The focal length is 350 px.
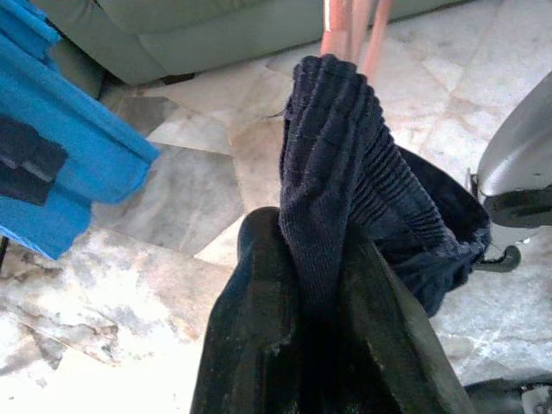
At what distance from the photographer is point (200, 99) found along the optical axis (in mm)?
1089

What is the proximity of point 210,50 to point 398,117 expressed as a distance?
0.563 meters

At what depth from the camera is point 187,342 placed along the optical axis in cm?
78.5

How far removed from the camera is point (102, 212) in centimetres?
100.6

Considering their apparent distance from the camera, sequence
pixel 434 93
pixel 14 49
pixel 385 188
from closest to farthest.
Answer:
pixel 385 188 → pixel 14 49 → pixel 434 93

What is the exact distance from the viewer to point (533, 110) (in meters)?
0.311

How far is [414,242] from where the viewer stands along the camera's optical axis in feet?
0.384

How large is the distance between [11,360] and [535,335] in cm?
119.2

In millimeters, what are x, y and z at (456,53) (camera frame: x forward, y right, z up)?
(925, 489, 417)

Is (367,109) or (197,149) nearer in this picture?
(367,109)

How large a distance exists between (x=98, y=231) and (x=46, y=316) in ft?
0.838

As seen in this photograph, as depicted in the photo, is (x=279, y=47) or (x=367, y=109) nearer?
(x=367, y=109)

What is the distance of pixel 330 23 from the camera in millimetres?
94

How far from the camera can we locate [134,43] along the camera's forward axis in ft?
3.182

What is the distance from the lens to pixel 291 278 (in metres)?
0.063

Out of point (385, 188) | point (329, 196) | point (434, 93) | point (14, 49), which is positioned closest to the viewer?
point (329, 196)

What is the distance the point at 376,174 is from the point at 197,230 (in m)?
0.835

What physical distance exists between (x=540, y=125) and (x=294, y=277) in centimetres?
35.3

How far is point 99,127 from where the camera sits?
78.9 centimetres

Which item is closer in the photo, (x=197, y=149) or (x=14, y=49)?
(x=14, y=49)

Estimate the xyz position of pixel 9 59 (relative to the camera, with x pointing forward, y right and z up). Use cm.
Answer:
(62.6, -48.3, 26.9)

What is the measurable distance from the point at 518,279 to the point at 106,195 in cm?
95.2

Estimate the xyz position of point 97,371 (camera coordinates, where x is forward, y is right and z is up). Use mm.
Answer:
(817, -425, -390)
